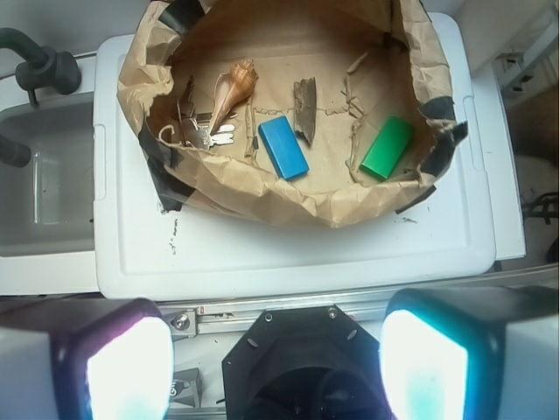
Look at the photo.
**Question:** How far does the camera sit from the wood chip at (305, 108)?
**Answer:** Close to 32.0 centimetres.

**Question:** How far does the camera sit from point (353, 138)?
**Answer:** Close to 31.6 centimetres.

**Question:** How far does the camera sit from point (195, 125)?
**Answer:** Close to 31.6 centimetres.

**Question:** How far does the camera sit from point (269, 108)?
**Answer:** Close to 32.1 centimetres.

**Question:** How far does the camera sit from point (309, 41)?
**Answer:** Close to 32.2 centimetres.

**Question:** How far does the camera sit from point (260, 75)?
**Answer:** Close to 32.6 centimetres.

